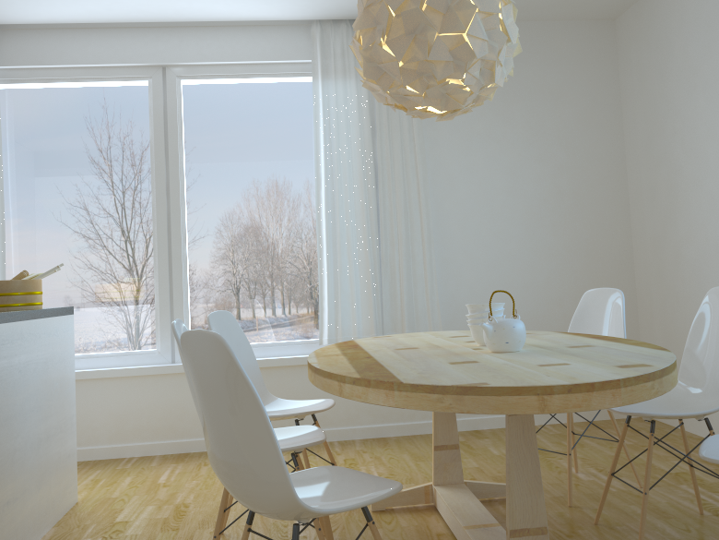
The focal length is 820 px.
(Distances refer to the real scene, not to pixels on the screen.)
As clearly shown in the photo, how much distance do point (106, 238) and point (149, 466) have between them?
1.45 m

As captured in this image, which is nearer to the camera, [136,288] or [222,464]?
[222,464]

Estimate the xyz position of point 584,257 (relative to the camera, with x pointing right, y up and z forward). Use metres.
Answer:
(1.51, 0.09, 5.43)

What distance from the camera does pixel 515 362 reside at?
2.46 m

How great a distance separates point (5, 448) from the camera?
3146mm

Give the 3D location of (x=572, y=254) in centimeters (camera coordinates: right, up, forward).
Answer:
(143, 10, 543)

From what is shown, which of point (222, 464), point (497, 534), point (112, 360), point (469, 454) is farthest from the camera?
point (112, 360)

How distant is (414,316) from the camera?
5242mm

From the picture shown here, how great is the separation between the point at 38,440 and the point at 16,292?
0.68 m

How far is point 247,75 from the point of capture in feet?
17.5

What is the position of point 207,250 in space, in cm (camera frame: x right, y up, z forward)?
(-98, 13, 532)

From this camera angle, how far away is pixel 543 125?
5.43m

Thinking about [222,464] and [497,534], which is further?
[497,534]

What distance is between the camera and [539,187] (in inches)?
213

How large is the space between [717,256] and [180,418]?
3319mm

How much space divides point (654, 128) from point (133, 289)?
3.45 metres

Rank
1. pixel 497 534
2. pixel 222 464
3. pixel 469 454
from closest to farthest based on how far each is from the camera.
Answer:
pixel 222 464 → pixel 497 534 → pixel 469 454

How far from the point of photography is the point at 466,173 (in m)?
5.38

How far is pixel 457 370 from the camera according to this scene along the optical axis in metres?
2.33

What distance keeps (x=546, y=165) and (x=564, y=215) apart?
36 cm

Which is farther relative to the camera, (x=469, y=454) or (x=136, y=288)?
(x=136, y=288)

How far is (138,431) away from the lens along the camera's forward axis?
5172 millimetres

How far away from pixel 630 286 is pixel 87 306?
3549 mm
